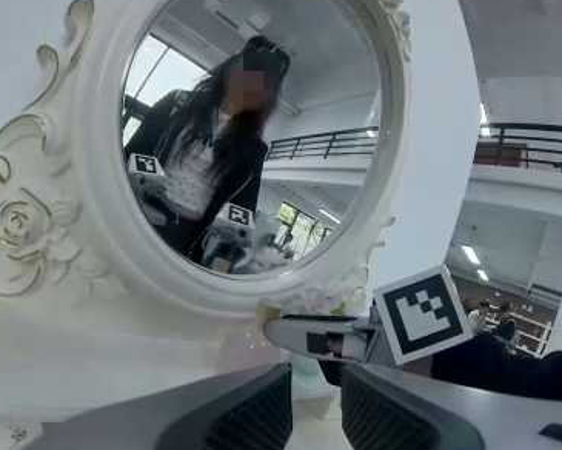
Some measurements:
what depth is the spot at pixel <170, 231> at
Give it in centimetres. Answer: Roughly 29.4 cm.
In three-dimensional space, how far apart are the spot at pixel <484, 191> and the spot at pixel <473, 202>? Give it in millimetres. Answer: It comes to 195 mm.
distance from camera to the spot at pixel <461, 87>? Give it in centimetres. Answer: I'd estimate 63.0 cm.
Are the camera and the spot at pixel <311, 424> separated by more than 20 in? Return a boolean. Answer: false
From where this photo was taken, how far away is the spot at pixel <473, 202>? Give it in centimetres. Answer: About 225.2 cm.
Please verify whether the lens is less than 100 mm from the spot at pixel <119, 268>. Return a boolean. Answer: false
